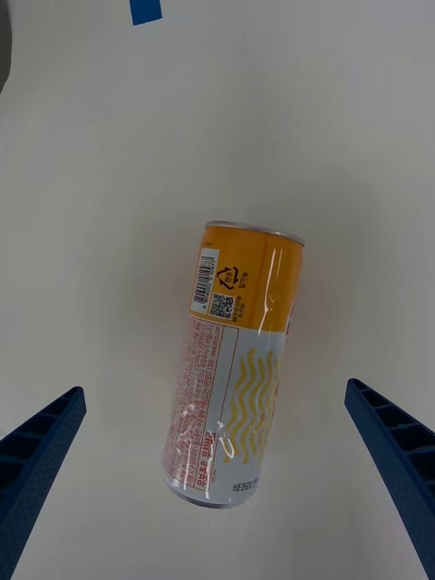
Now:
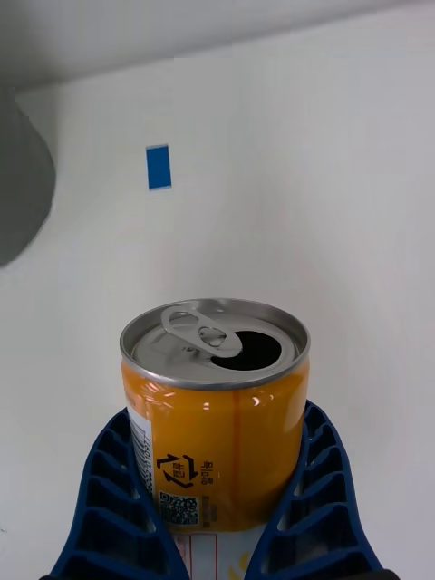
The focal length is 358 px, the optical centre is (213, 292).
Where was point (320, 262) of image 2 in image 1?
[361, 102]
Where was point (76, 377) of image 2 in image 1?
[68, 268]
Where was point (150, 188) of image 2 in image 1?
[135, 24]
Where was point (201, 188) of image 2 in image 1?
[202, 16]
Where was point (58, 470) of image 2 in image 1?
[59, 373]
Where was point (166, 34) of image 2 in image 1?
out of view
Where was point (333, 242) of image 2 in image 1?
[378, 74]
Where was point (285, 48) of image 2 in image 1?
out of view
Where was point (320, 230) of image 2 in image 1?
[361, 60]
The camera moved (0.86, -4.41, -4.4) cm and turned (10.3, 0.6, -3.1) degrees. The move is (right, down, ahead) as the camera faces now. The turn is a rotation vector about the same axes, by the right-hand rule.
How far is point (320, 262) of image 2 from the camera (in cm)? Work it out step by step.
Same point in image 1: (361, 102)
Lens distortion: small
Corrected for the turn = (361, 102) rotated by (-10.3, -0.6, 3.1) degrees = (354, 186)
Parallax in y = 186 − 262 = -76 px
Pixels from centre = 186 − 292 = -106 px
Depth = (focal length × move down − pixels from centre × move ahead) ÷ parallax = (358 × (-4.41) − (-106) × (-4.4)) ÷ (-76) = (-1578.78 − 466.4) ÷ (-76) = -2045.18 ÷ (-76) = 26.9 cm
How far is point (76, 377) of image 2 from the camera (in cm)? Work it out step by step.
Same point in image 1: (68, 268)
Lens distortion: small
Corrected for the turn = (68, 268) rotated by (-10.3, -0.6, 3.1) degrees = (63, 325)
Parallax in y = 325 − 377 = -52 px
Pixels from centre = 325 − 292 = 33 px
Depth = (focal length × move down − pixels from centre × move ahead) ÷ parallax = (358 × (-4.41) − 33 × (-4.4)) ÷ (-52) = (-1578.78 − (-145.2)) ÷ (-52) = -1433.58 ÷ (-52) = 27.6 cm
